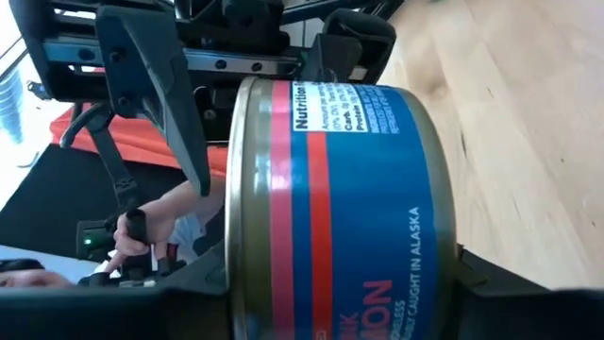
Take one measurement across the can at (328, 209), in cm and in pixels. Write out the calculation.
Physical size: about 5.0 cm
Edges: (226, 209), (453, 209)
Size in the image = 453 - 226 = 227 px
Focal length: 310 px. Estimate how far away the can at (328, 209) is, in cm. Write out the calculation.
Depth = focal length * physical size / size in the image = 310 * 5.0 / 227 = 6.8 cm
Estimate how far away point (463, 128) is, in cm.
31.1
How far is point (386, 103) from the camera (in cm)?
8.3
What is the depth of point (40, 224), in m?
0.757
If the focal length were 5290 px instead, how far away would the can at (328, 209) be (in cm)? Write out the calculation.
Depth = focal length * physical size / size in the image = 5290 * 5.0 / 227 = 116.5 cm
